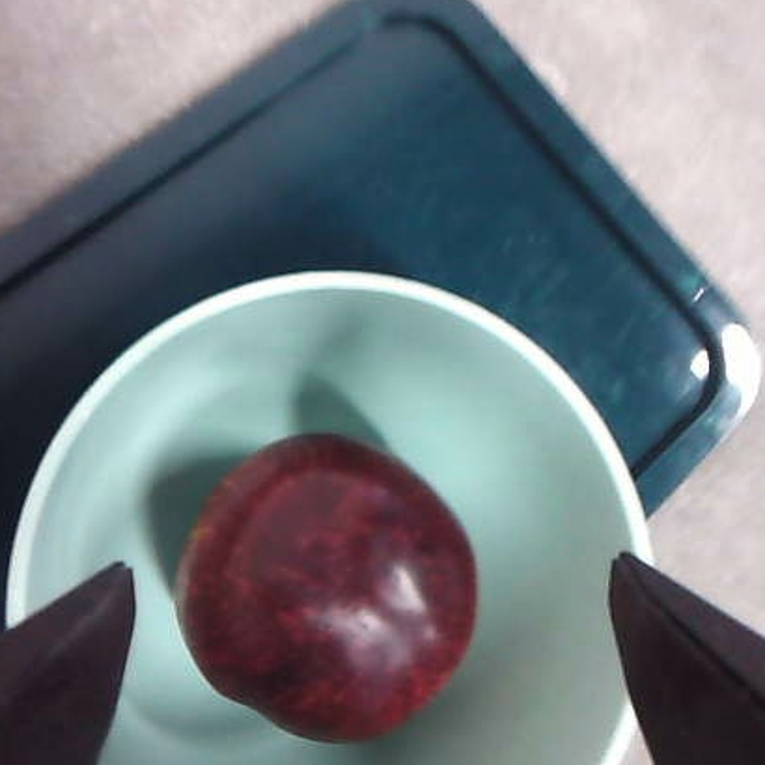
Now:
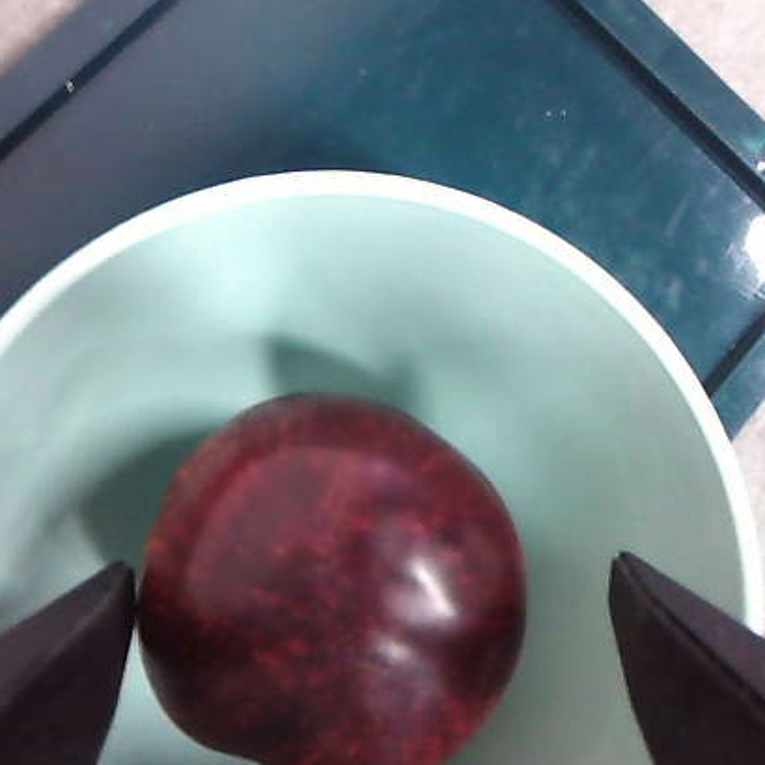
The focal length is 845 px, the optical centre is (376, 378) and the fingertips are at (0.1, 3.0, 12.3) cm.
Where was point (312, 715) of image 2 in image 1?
[312, 667]
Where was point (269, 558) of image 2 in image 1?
[295, 546]
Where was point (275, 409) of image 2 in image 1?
[304, 442]
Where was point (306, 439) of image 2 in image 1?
[328, 466]
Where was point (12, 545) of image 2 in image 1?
[91, 524]
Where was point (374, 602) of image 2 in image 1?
[368, 586]
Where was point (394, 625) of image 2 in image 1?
[381, 605]
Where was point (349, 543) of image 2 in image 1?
[354, 542]
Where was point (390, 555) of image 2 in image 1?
[383, 554]
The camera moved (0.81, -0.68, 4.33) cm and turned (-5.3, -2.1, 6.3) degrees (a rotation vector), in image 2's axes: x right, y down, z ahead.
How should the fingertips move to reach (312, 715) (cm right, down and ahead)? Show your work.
In image 1: (312, 667)
Lens distortion: small
With the camera's turn undone = (312, 667) rotated by (5.3, 2.1, -6.3) degrees = (371, 585)
Shift in y = 585 − 715 = -130 px
Pixels from centre = 585 − 378 = 207 px
Depth = (focal length × move down − pixels from centre × move ahead) ÷ shift = (845 × (-0.68) − 207 × 4.33) ÷ (-130) = (-574.6 − 896.31) ÷ (-130) = -1470.91 ÷ (-130) = 11.3 cm
Right of the camera = (x − centre x) × depth ÷ focal length = (312 − 376) × 11.3 ÷ 845 = -0.9 cm
Down from the camera = (y − centre y) × depth ÷ focal length = (715 − 378) × 11.3 ÷ 845 = 4.5 cm
From the fingertips = (right, down, depth) − fingertips = (-0.9, 4.5, 11.3) − (0.1, 3.0, 12.3) = (-1.0, 1.5, -1.0) cm
Would closing now pinch that exact spot? maybe
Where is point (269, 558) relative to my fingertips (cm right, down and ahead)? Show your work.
In image 1: (295, 546)
Lens distortion: small
With the camera's turn undone = (295, 546) rotated by (5.3, 2.1, -6.3) degrees = (341, 472)
Shift in y = 472 − 558 = -86 px
Pixels from centre = 472 − 378 = 94 px
Depth = (focal length × move down − pixels from centre × move ahead) ÷ shift = (845 × (-0.68) − 94 × 4.33) ÷ (-86) = (-574.6 − 407.02) ÷ (-86) = -981.62 ÷ (-86) = 11.4 cm
Right of the camera = (x − centre x) × depth ÷ focal length = (269 − 376) × 11.4 ÷ 845 = -1.4 cm
Down from the camera = (y − centre y) × depth ÷ focal length = (558 − 378) × 11.4 ÷ 845 = 2.4 cm
From the fingertips = (right, down, depth) − fingertips = (-1.4, 2.4, 11.4) − (0.1, 3.0, 12.3) = (-1.5, -0.6, -0.9) cm
Would closing now pinch that exact spot? yes
